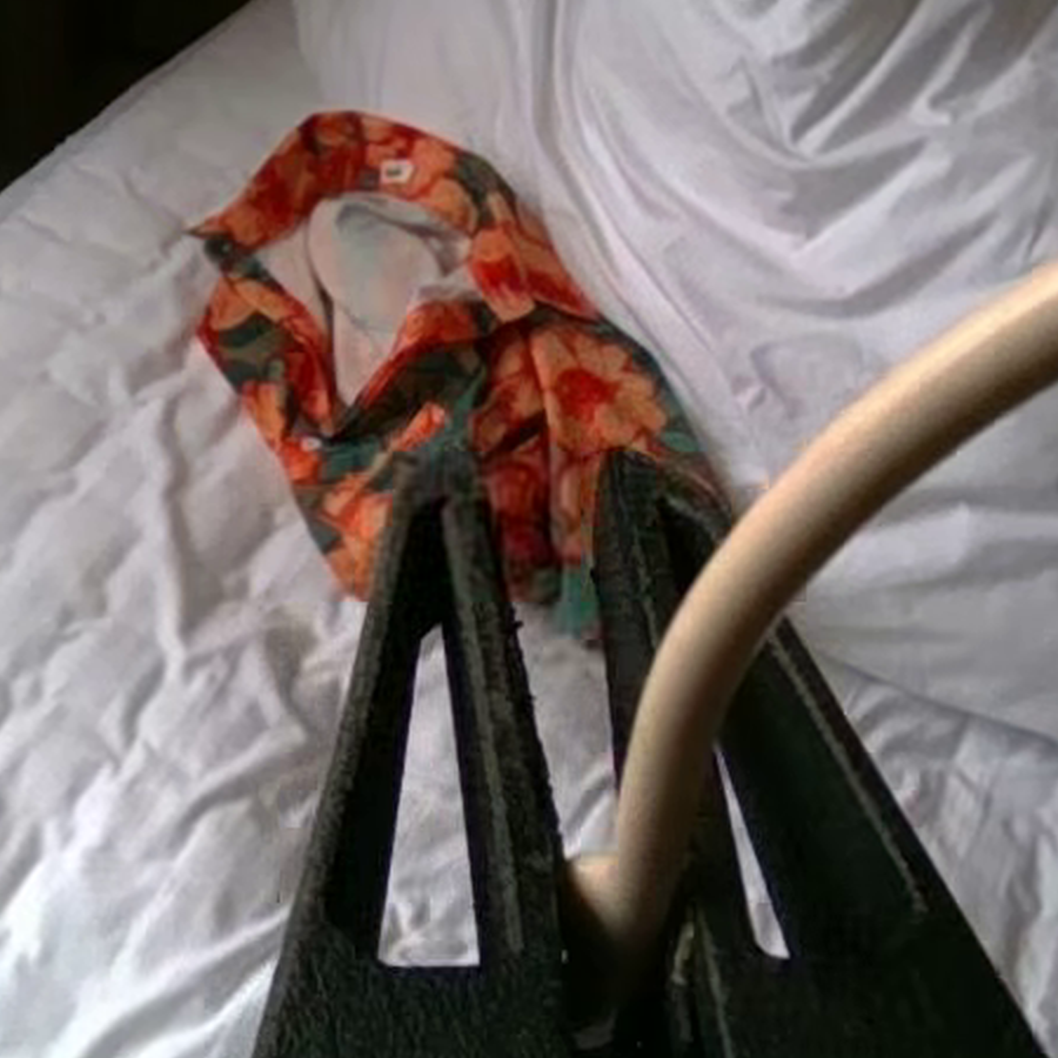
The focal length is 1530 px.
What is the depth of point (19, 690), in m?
0.84
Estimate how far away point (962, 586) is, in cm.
87.5
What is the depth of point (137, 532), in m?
0.92
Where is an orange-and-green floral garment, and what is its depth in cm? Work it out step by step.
Position in the image: (452, 335)
Edge pixels: (294, 497), (569, 276)
Size in the image = sqrt((569 - 294)^2 + (497 - 276)^2) = 353 px
True size ≈ 22.5 cm
Depth = focal length * true size / size in the image = 1530 * 22.5 / 353 = 97.5 cm
